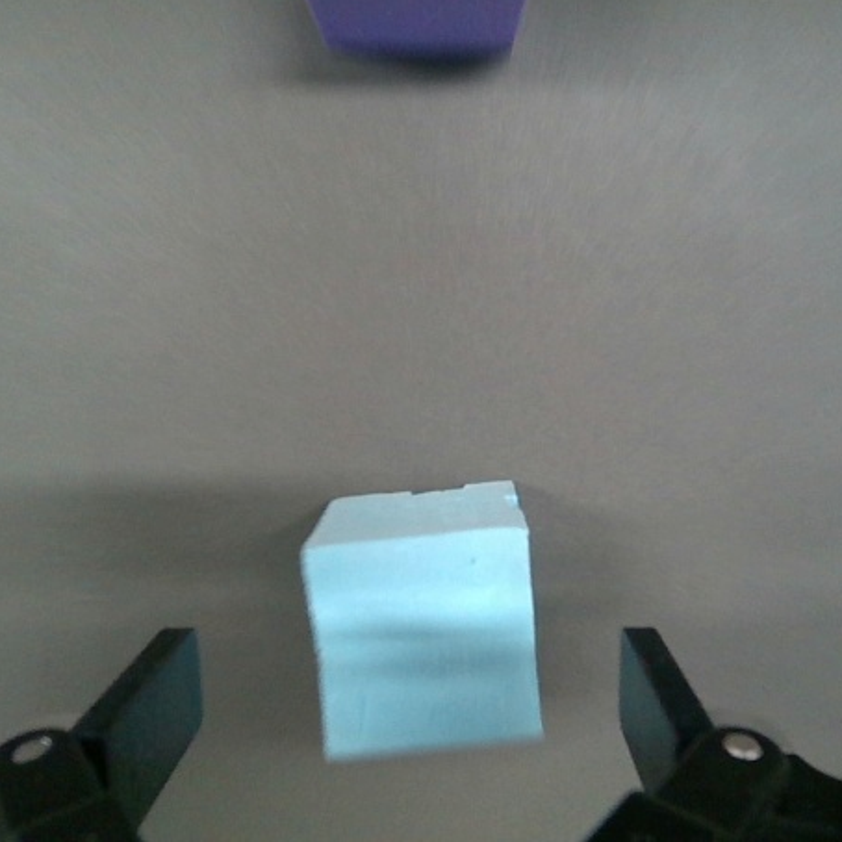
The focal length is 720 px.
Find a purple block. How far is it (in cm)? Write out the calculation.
Location: (377, 2)
Endpoints: (310, 4), (523, 4)
Apparent size = 523 - 310 = 213 px
Real size ≈ 6.2 cm
Distance = focal length * real size / apparent size = 720 * 6.2 / 213 = 21.0 cm
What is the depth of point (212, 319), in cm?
24.5
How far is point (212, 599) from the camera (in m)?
0.254
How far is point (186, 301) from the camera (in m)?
0.244
